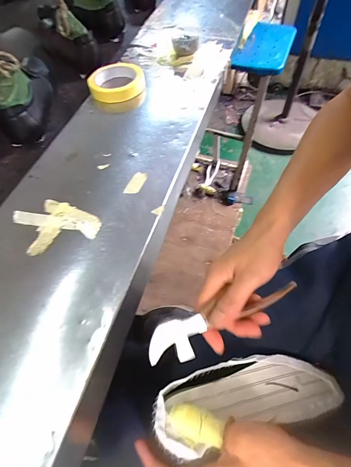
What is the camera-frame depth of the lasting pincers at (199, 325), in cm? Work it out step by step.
Edges: (148, 351), (296, 287)
Actual size across the view ≈ 18.7 cm
Apparent size = sqrt((296 - 148)^2 + (351 - 287)^2) = 161 px
Focal length ≈ 290 px
Distance from the camera = focal length * actual size / apparent size = 290 * 18.7 / 161 = 33.7 cm
